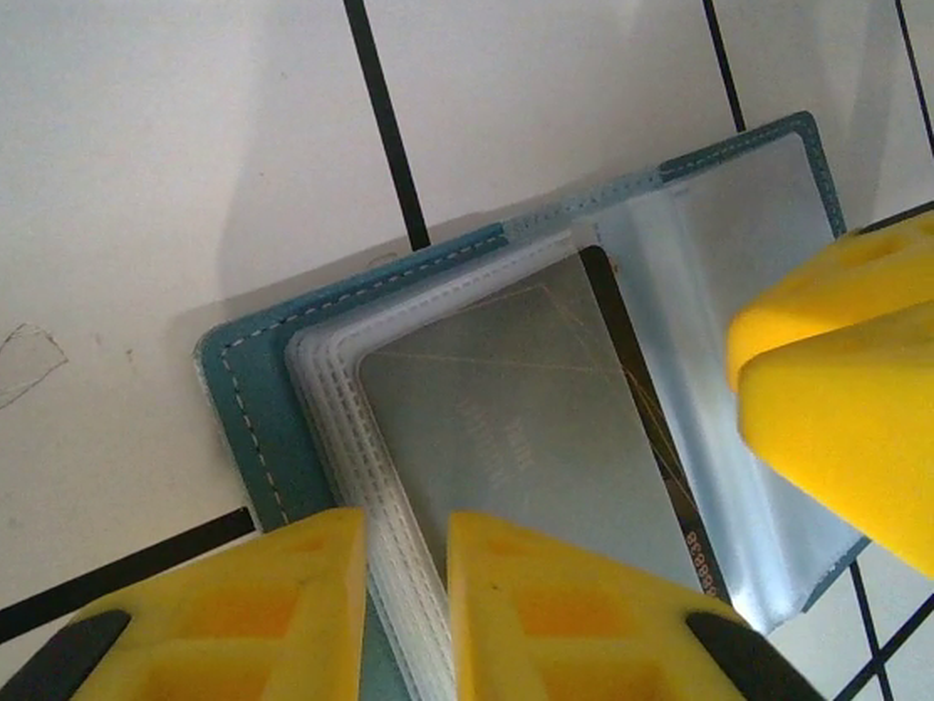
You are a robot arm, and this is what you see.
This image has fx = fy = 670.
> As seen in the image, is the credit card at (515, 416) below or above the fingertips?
above
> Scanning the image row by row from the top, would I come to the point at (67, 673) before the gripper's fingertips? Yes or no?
no
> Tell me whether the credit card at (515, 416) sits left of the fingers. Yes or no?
no
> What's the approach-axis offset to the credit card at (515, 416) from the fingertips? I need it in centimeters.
1.9 cm
